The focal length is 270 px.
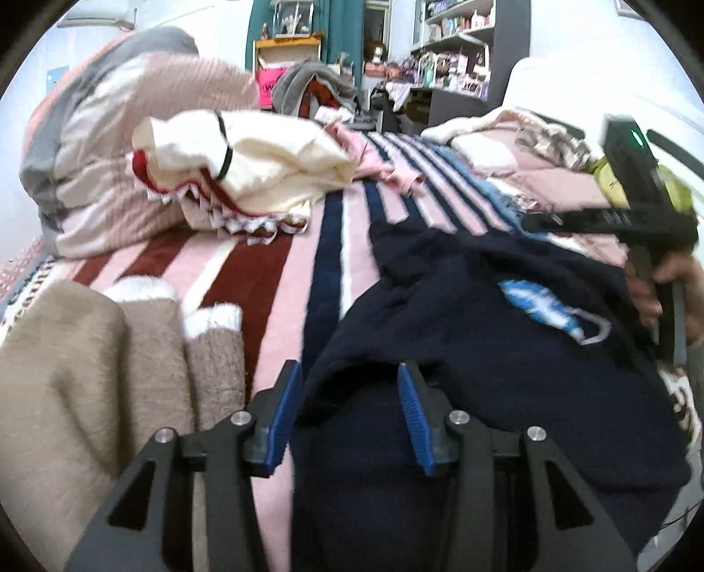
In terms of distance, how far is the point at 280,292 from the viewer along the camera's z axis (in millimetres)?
261

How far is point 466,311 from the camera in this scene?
0.209 m

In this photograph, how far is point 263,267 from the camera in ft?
0.953

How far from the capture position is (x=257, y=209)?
1.128 feet

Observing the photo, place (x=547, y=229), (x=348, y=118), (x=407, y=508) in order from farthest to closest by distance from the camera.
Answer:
(x=348, y=118), (x=547, y=229), (x=407, y=508)

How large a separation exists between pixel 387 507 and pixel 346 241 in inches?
11.77

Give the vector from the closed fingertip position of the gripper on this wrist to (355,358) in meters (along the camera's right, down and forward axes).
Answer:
(0.004, 0.002, 0.029)

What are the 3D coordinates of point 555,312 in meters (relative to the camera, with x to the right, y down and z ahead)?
(0.240, 0.017, 0.247)

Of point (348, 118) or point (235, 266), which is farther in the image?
point (348, 118)

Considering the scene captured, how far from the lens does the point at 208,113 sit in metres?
0.282

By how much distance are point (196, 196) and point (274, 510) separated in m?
0.337

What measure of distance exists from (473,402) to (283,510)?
132 millimetres

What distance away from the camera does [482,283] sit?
236mm

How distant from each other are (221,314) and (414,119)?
2.100 meters

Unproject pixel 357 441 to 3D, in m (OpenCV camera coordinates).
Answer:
(0.005, 0.086, 0.144)

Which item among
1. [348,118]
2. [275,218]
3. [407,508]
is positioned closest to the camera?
[407,508]

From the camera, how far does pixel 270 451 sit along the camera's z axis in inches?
2.61

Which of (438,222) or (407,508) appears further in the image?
(438,222)

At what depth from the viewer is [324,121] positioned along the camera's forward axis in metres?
1.507

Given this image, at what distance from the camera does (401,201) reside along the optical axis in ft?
1.535

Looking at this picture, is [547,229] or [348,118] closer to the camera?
[547,229]

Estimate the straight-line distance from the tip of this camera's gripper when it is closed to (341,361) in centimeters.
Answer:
2.9

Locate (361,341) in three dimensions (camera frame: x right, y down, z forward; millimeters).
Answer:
(7, 28, 169)

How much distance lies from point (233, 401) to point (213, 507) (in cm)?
11.6

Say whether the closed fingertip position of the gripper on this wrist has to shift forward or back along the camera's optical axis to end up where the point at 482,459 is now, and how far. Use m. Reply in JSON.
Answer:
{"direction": "back", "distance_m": 0.075}

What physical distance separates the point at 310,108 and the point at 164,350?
1871mm

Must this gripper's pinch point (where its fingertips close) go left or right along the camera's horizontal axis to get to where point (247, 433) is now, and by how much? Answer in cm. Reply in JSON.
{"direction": "left", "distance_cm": 3.1}
